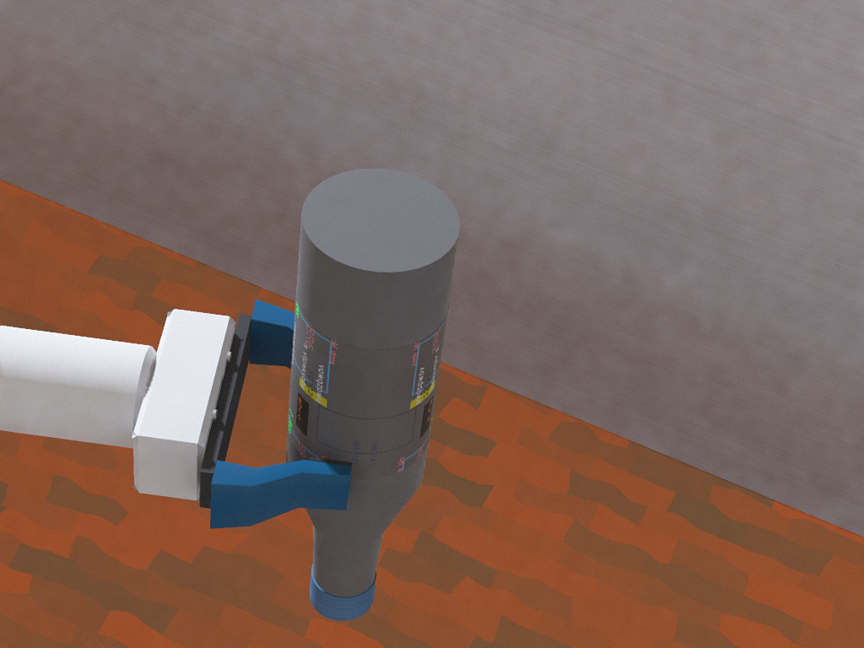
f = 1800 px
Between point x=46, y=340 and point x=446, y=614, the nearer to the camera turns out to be point x=46, y=340.
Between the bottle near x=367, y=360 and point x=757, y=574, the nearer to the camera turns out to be the bottle near x=367, y=360.
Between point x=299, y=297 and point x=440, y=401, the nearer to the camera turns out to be point x=299, y=297.
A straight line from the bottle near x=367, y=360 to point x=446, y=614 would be 14.2 inches long.
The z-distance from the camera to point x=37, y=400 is 29.1 inches.
